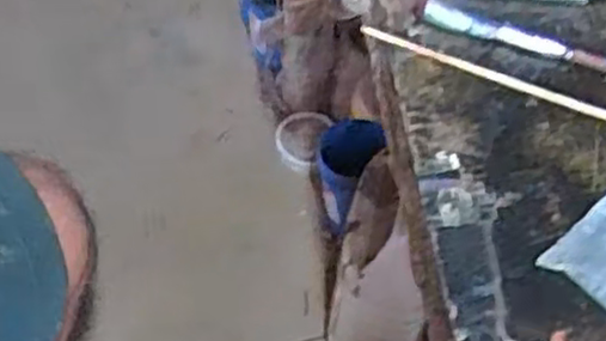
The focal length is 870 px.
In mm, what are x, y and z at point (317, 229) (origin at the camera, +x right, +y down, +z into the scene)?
(18, 73, 1086)

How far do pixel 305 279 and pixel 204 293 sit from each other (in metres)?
0.119

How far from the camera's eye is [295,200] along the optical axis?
1.101m

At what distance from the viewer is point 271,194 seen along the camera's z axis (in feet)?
3.627

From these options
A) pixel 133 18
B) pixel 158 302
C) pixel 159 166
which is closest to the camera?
pixel 158 302

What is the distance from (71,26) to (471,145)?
0.899 meters

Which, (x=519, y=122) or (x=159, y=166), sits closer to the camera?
(x=519, y=122)

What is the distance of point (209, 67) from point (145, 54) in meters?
0.095

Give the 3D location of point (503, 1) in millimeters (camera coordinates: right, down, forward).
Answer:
(130, -109, 560)

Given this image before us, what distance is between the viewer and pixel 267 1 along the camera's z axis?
117.9cm

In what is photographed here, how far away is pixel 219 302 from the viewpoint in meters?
1.017

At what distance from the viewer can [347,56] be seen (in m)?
1.045

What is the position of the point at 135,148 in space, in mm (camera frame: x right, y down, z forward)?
(-220, -28, 1148)

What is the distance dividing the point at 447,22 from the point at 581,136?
0.107 m

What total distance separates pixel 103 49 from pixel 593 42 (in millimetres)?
823

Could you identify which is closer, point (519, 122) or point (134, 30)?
point (519, 122)

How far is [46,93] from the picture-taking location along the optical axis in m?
1.174

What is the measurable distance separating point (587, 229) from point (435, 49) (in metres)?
0.148

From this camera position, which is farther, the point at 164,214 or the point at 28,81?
the point at 28,81

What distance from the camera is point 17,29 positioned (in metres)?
1.274

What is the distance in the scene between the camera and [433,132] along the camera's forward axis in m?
0.497

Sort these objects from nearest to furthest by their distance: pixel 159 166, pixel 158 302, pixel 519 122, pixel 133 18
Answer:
pixel 519 122
pixel 158 302
pixel 159 166
pixel 133 18

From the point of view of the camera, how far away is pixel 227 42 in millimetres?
1201
